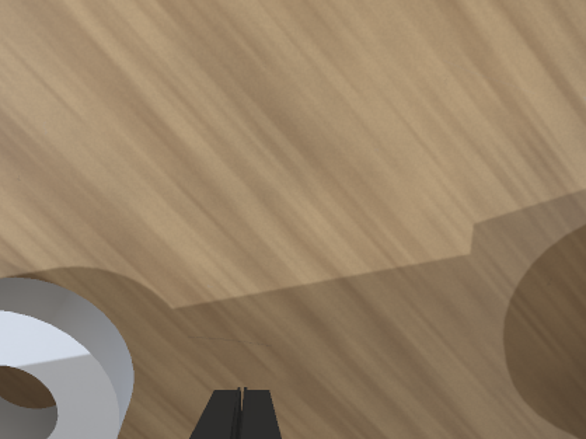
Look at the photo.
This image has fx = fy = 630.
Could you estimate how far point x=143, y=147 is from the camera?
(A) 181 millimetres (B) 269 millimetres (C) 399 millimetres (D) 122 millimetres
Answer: A
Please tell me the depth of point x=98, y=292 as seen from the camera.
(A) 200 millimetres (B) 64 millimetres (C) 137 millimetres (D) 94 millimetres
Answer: A
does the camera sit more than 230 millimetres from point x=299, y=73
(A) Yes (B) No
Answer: B
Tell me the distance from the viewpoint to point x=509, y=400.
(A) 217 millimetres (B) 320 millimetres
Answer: A
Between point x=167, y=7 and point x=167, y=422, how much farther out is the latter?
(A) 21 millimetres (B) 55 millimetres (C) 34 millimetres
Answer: B
